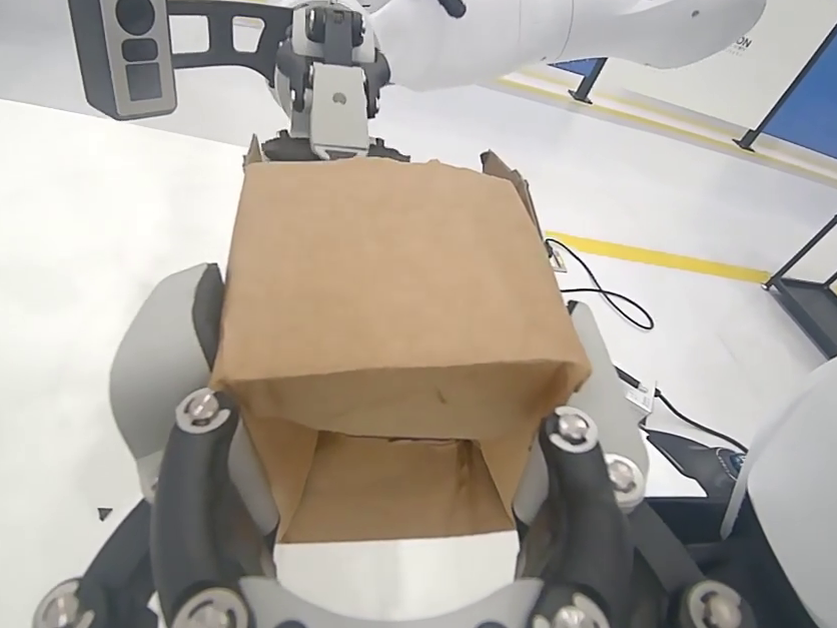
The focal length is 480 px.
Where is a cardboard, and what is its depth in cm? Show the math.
Pixel: (400, 345)
Edges: (217, 353), (580, 342)
Size in pixels = sqrt((580 - 217)^2 + (353 - 342)^2) = 363 px
Real size: about 7.2 cm
Distance = focal length * real size / size in pixels = 480 * 7.2 / 363 = 9.5 cm
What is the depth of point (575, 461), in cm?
8.1
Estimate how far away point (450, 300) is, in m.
0.101
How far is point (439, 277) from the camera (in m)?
0.105
